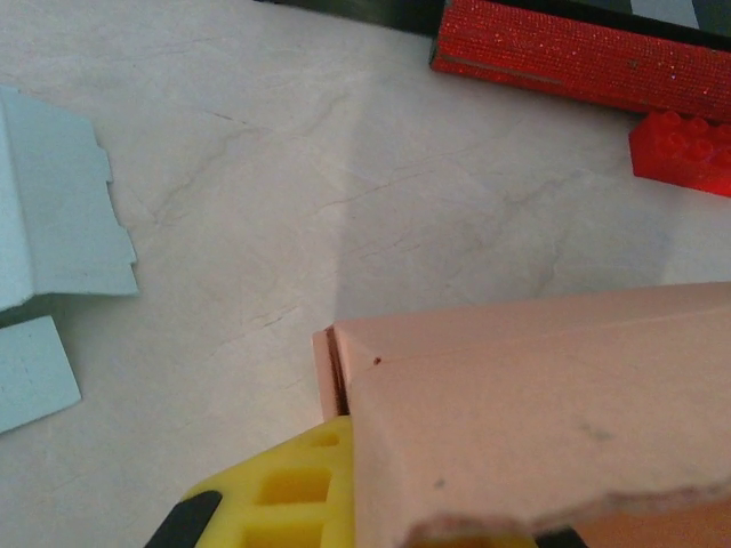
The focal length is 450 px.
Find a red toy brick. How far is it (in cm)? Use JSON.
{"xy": [685, 154], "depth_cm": 23.9}
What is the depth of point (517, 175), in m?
0.241
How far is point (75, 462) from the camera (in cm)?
15.9
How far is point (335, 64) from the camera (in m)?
0.258
